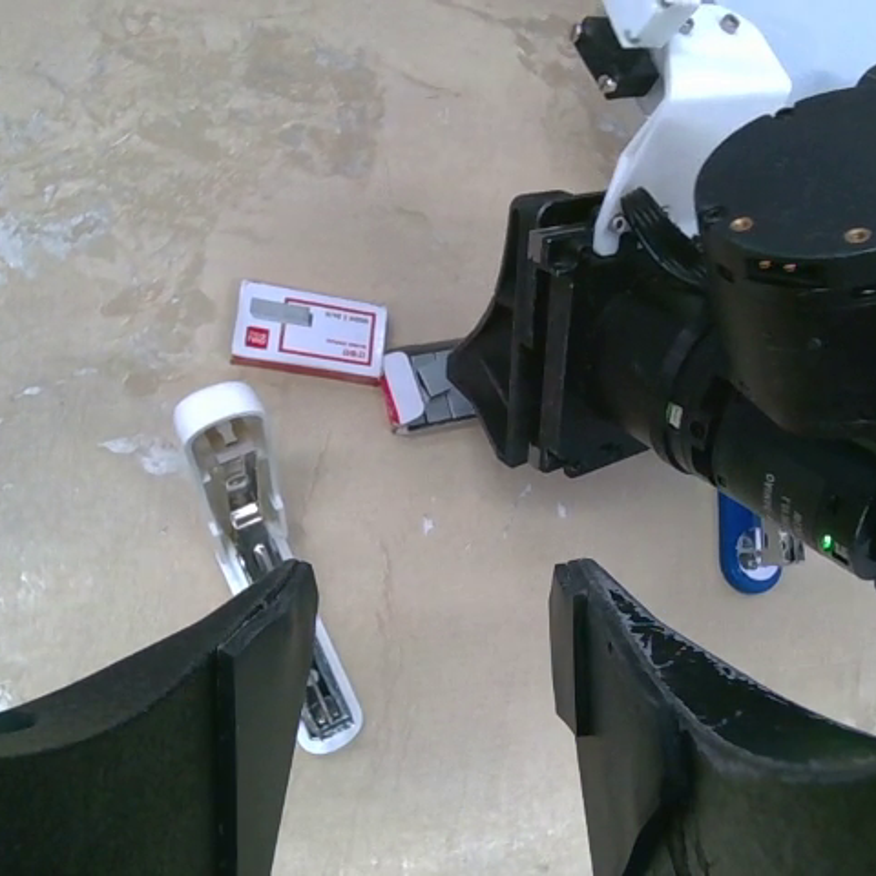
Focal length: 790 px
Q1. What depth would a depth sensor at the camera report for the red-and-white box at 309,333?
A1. 36 cm

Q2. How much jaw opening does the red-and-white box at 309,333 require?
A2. 4 cm

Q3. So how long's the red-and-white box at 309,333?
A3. 7 cm

